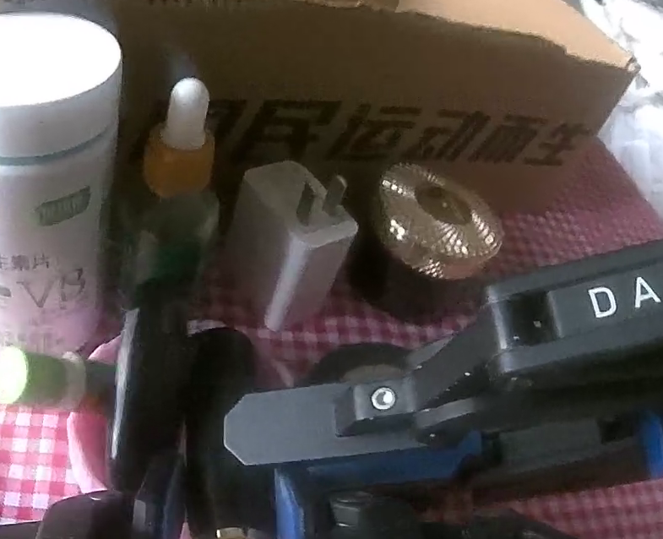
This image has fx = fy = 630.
How distant is point 195,4 from point 355,119 in mm? A rough figure will do. -> 86
How distant is point 223,521 from point 277,11 in mm? A rough figure will do. -> 149
How distant is point 20,446 from point 304,90 in mm? A rough figure will do. -> 154
Which has the larger depth value, point 355,119 or point 20,446? -> point 355,119
